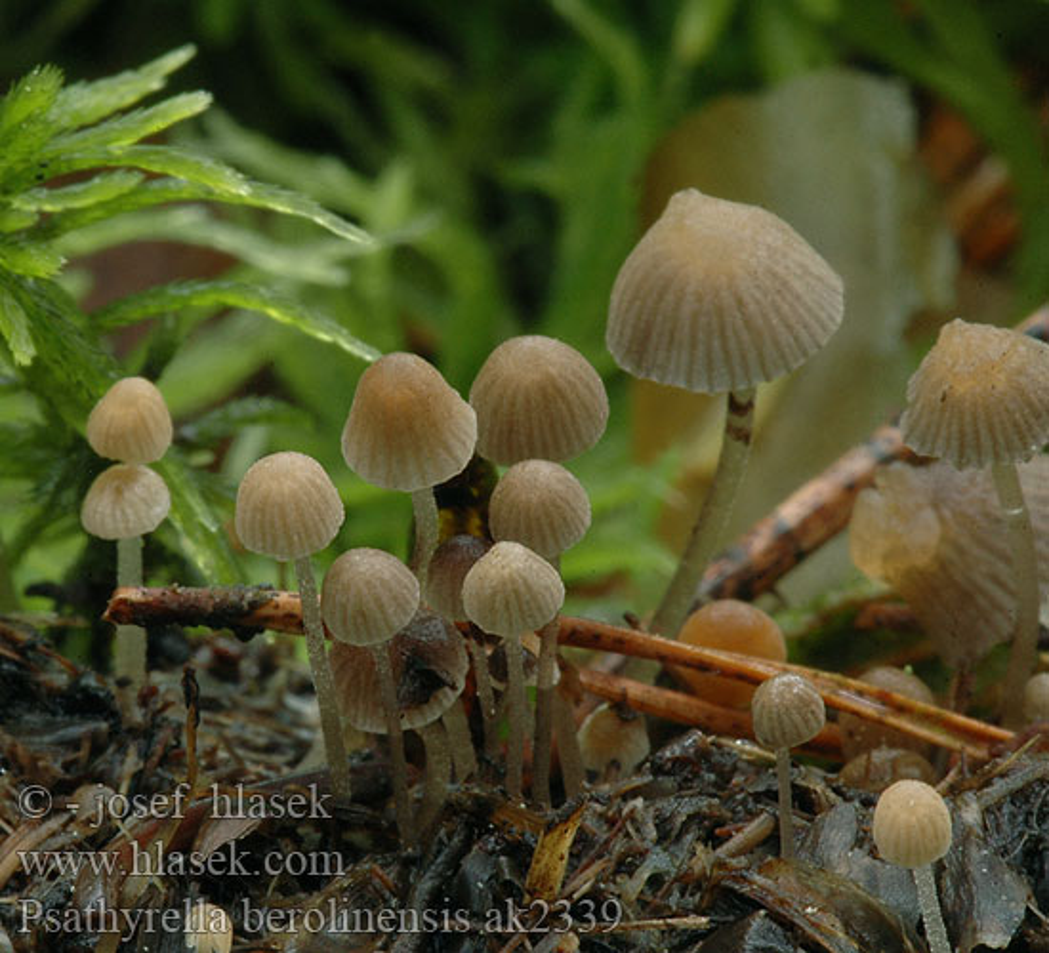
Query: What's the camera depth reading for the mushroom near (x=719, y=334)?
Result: 13.8 cm
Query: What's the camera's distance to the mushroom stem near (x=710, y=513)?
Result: 15.3 cm
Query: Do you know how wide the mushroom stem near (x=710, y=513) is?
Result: 0.2 cm
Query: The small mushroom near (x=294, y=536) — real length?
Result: 2.2 cm
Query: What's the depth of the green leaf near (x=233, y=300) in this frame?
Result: 16.2 cm
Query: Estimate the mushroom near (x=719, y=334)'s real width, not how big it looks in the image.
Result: 1.5 cm
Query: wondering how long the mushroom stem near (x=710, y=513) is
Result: 2.0 cm
